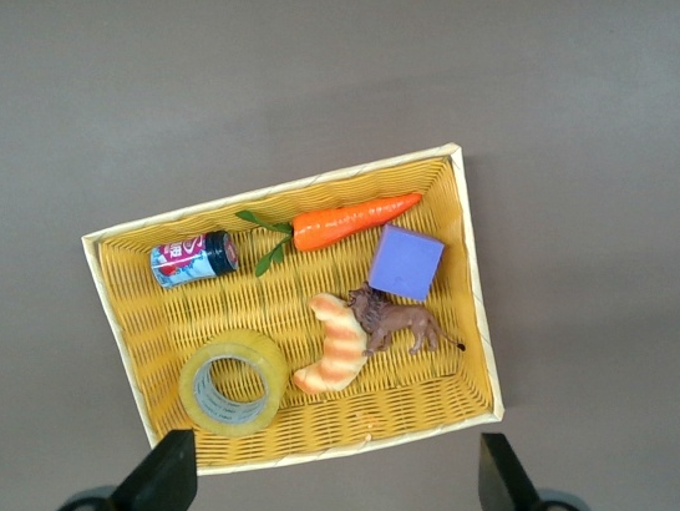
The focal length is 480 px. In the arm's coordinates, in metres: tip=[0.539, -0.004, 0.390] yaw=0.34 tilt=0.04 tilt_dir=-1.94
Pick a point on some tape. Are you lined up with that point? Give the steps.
Tape: at (219, 415)
Spot straight below the gripper: (368, 281)
Offset right in the image ≈ -0.170 m
Offset up in the image ≈ -0.157 m
Image right, in the arm's axes = (cos(yaw), sin(yaw)) = (cos(0.34), sin(0.34)) = (0.943, 0.333)
Image up, in the arm's axes = (-sin(yaw), cos(yaw)) = (-0.333, 0.943)
Move = offset right · image right + offset up · image up = -0.170 · (0.943, 0.333) + (-0.157) · (-0.333, 0.943) = (-0.108, -0.205) m
New position = tip + move = (0.539, -0.004) + (-0.108, -0.205) = (0.431, -0.209) m
Distance to move = √((-0.108)² + (-0.205)²) = 0.232 m
Lined up (within 0.02 m)? 0.232 ≥ 0.02, so no
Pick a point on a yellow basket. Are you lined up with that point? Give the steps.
Yellow basket: at (405, 398)
Spot straight below the gripper: (368, 281)
Offset right in the image ≈ 0.039 m
Offset up in the image ≈ -0.141 m
Image right, in the arm's axes = (cos(yaw), sin(yaw)) = (cos(0.34), sin(0.34)) = (0.943, 0.333)
Image up, in the arm's axes = (-sin(yaw), cos(yaw)) = (-0.333, 0.943)
Move = offset right · image right + offset up · image up = 0.039 · (0.943, 0.333) + (-0.141) · (-0.333, 0.943) = (0.084, -0.120) m
New position = tip + move = (0.539, -0.004) + (0.084, -0.120) = (0.623, -0.124) m
Distance to move = √(0.084² + (-0.120)²) = 0.146 m
Lined up (within 0.02 m)? 0.146 ≥ 0.02, so no
